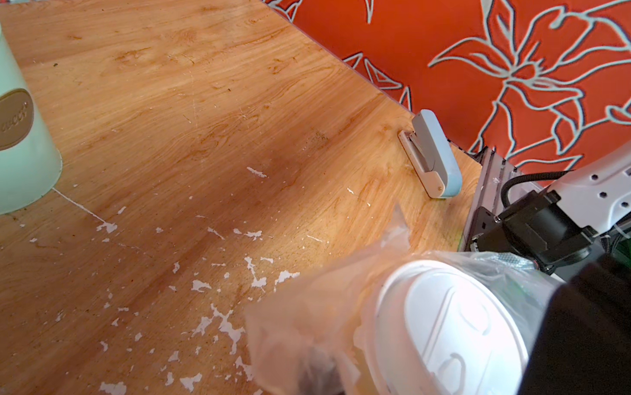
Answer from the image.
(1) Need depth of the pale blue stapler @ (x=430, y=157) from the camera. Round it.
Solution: From where the picture was taken, the pale blue stapler @ (x=430, y=157) is about 0.50 m away.
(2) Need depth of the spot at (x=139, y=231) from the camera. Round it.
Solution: From where the picture was taken, the spot at (x=139, y=231) is about 0.30 m away.
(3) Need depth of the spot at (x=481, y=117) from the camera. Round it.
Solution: From where the picture was taken, the spot at (x=481, y=117) is about 0.65 m away.
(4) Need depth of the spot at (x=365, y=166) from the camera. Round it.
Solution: From where the picture was taken, the spot at (x=365, y=166) is about 0.48 m away.
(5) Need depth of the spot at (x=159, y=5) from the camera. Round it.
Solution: From where the picture was taken, the spot at (x=159, y=5) is about 0.53 m away.
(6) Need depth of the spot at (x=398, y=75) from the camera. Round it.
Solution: From where the picture was taken, the spot at (x=398, y=75) is about 0.70 m away.
